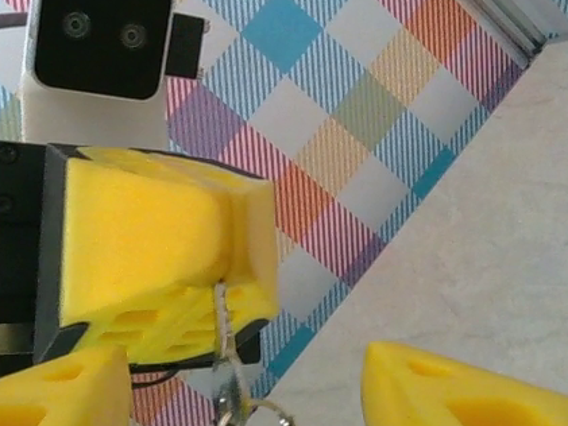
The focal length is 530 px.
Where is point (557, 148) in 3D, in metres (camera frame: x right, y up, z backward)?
(0.299, 0.072, -0.605)

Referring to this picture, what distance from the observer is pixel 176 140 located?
71.9cm

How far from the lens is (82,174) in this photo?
0.103m

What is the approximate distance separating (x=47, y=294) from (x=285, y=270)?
26.81 inches

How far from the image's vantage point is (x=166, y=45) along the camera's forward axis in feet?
0.558

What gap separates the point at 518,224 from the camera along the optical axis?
57.8 cm

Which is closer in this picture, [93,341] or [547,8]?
[93,341]

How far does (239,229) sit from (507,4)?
32.87 inches

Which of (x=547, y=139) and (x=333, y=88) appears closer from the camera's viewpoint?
(x=547, y=139)

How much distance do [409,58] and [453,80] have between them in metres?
0.082

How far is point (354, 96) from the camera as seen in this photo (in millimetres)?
781

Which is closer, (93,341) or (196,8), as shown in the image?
(93,341)

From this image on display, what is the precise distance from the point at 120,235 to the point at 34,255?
0.066 meters

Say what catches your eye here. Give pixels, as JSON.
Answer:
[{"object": "key", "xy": [223, 337]}]

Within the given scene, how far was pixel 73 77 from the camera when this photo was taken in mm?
160

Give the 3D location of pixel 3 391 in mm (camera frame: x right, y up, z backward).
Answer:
(-39, -25, -73)

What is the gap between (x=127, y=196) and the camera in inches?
3.95

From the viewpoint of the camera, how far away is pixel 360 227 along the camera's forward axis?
2.684ft
